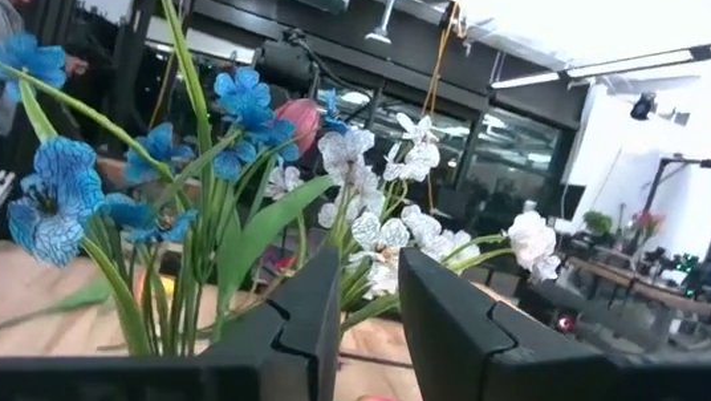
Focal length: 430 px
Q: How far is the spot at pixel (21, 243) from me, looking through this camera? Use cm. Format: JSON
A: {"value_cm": 12}
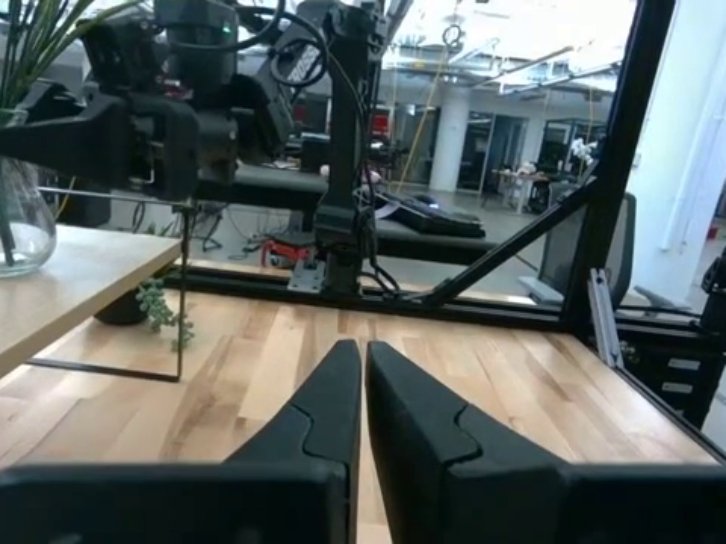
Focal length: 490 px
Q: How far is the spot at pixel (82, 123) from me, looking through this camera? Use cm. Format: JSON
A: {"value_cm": 26}
